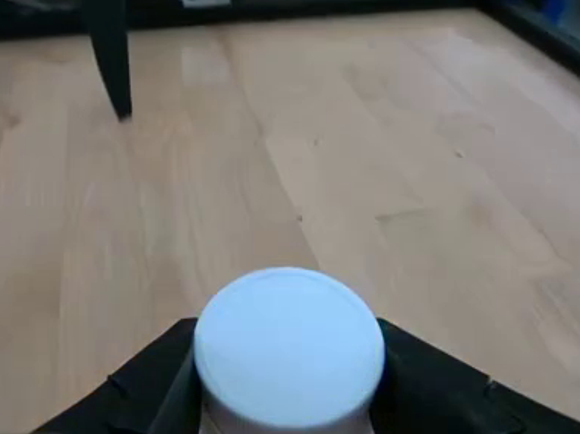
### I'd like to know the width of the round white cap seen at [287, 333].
approx. 1.4 inches

